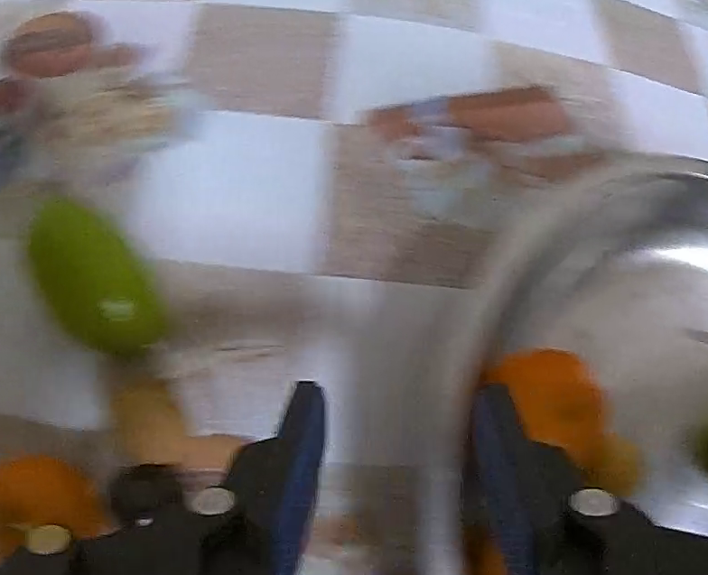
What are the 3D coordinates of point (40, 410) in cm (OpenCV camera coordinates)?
(-10.5, 4.2, 16.2)

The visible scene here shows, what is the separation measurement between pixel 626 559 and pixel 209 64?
21.8 cm

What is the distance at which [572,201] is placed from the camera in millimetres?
171

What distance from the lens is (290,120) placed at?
8.06 inches

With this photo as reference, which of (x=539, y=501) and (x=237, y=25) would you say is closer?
(x=539, y=501)

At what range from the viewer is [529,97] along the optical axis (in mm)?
222

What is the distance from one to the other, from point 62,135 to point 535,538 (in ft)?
0.69

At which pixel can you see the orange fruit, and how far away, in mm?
[558,393], 148 mm

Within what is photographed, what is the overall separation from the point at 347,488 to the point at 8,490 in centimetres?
10.2

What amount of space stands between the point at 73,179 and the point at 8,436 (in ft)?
0.32

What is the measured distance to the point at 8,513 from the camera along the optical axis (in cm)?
12.2

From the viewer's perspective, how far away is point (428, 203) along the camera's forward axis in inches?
7.90

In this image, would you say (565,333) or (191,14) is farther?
(191,14)

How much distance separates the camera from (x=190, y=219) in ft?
0.62

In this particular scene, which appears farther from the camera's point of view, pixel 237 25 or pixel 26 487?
pixel 237 25

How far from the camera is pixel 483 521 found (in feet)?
0.52

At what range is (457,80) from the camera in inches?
8.67

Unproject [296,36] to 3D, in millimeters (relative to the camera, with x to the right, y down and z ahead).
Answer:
(-26, -106, 218)
